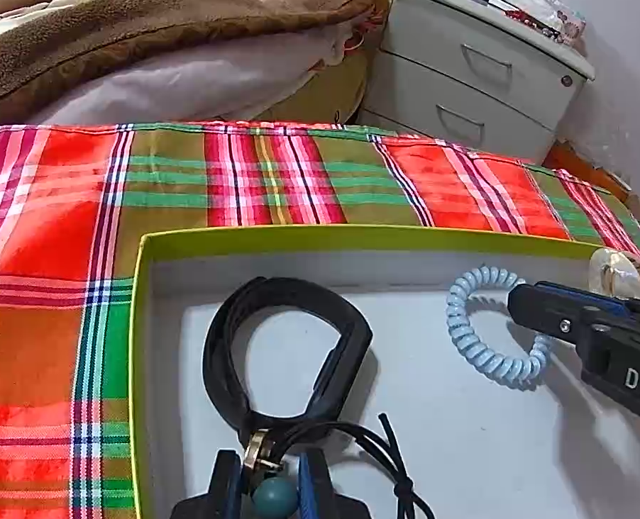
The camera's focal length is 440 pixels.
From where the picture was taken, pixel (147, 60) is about thirty-eight centimetres away.
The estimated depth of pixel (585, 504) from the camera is fourteen centimetres.
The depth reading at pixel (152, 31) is thirty-nine centimetres.
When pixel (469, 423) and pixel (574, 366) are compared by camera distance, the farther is pixel (574, 366).
